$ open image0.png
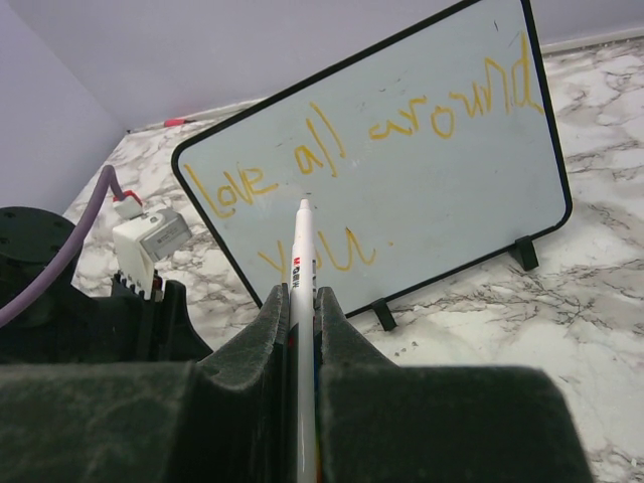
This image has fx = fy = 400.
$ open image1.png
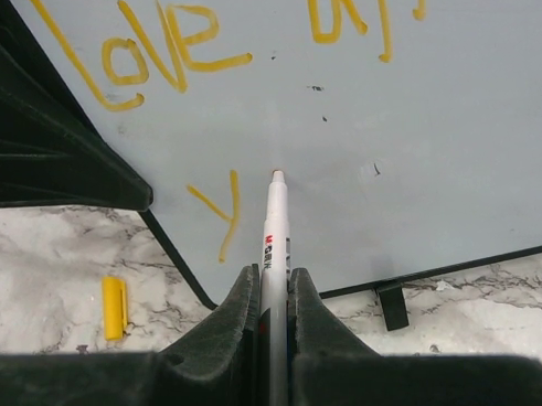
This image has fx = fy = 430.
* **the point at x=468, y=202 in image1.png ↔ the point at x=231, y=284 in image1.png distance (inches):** 5.1
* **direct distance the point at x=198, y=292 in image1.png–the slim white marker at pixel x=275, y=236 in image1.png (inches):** 3.9
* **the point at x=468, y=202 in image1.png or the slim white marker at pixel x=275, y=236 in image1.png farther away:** point at x=468, y=202 in image1.png
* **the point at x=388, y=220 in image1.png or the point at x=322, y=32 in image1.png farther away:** point at x=388, y=220 in image1.png
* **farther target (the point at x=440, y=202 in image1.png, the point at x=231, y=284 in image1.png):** point at x=231, y=284 in image1.png
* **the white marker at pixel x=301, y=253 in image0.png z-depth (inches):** 6.2
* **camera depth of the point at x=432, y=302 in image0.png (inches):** 15.0
